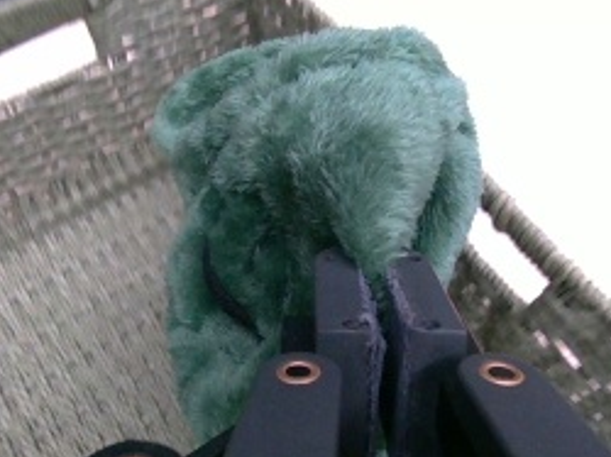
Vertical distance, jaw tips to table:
17.5 cm
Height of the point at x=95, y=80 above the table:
6.1 cm
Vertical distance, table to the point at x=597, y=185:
0.0 cm
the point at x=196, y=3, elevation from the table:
8.2 cm
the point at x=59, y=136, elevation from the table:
3.5 cm
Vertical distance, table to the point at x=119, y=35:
8.1 cm
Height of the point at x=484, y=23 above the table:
0.0 cm
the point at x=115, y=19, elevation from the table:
9.0 cm
